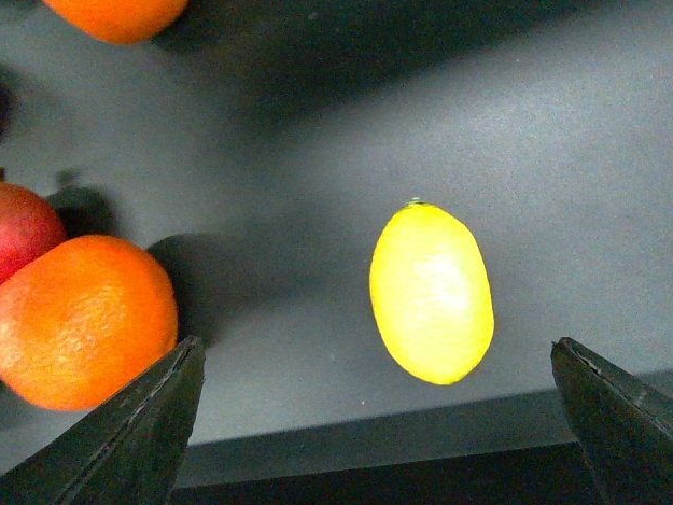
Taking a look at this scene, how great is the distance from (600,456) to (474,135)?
0.167 m

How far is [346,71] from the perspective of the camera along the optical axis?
0.235 m

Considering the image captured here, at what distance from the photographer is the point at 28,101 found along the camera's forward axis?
298 mm

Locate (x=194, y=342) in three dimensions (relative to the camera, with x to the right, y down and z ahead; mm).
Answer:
(-32, 20, 96)

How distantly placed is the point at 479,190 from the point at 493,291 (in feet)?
0.169

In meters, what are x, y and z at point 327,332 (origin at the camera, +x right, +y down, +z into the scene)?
(-0.005, 0.044, 0.239)

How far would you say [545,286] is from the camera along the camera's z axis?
20.8 cm

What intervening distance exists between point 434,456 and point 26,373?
19.9cm

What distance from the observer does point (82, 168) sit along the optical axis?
28.5 cm

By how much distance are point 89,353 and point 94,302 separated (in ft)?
0.077

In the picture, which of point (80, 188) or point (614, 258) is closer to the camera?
point (614, 258)

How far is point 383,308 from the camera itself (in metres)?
0.187

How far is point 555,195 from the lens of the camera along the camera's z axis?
8.14 inches

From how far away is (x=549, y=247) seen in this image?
0.208 m

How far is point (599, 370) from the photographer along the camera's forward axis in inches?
3.32

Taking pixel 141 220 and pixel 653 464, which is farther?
pixel 141 220

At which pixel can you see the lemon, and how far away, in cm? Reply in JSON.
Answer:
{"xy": [433, 292], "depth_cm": 17.7}

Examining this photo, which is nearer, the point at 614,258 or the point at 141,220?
the point at 614,258

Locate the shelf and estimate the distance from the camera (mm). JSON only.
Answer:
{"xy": [598, 123], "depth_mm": 201}
